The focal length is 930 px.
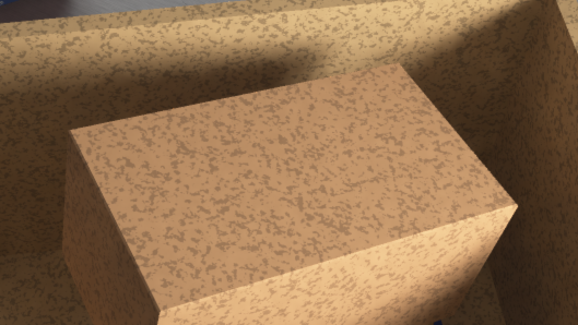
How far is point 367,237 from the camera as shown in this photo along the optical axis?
39.3 centimetres

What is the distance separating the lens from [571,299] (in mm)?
506

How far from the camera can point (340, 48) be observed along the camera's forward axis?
512 millimetres

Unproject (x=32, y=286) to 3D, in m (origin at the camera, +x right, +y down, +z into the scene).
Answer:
(-0.175, 0.085, 0.628)

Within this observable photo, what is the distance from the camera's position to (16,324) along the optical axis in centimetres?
61.2

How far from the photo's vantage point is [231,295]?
0.361 meters

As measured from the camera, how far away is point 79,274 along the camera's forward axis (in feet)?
1.443

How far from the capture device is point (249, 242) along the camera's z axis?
378mm

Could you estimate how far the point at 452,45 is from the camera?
0.524 m

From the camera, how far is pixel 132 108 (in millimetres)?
528
